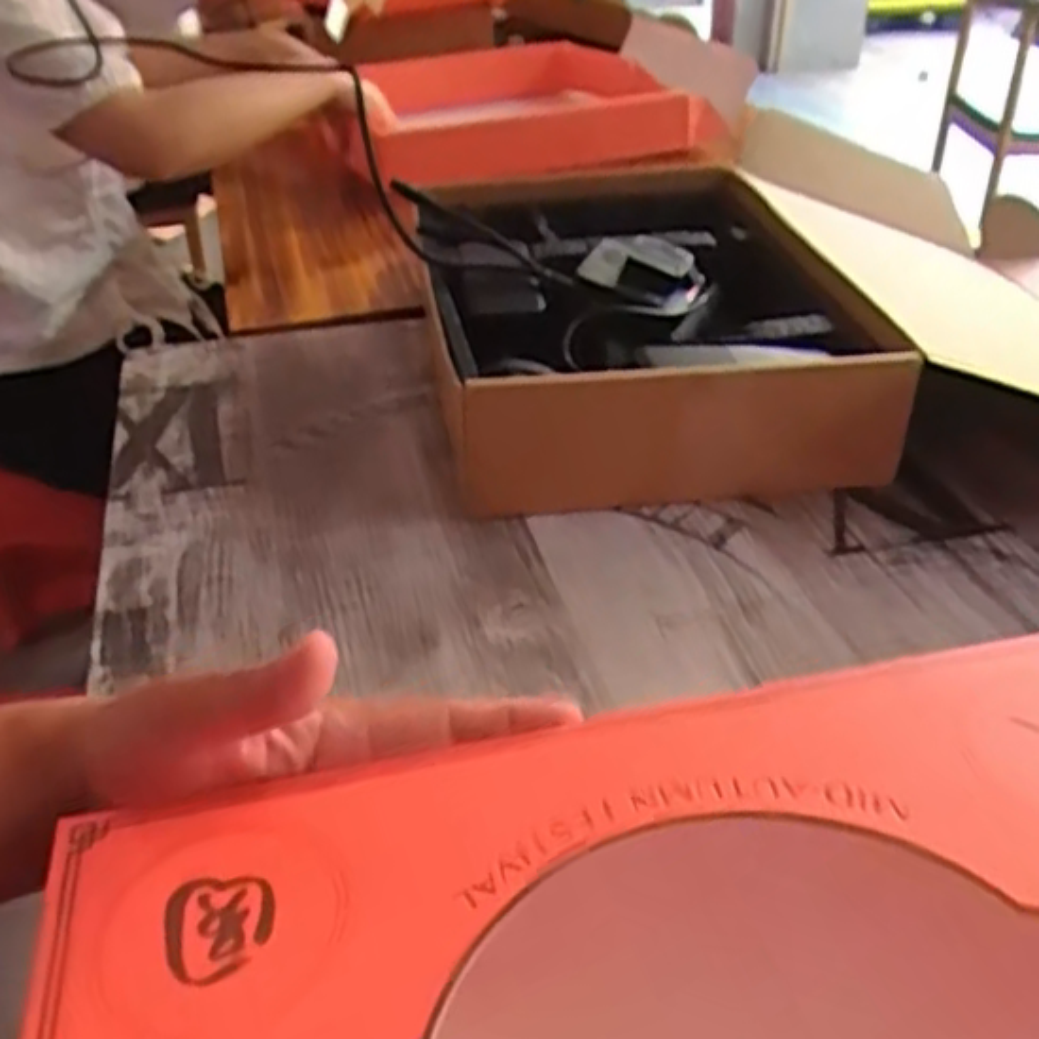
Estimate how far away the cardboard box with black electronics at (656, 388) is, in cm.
71.9
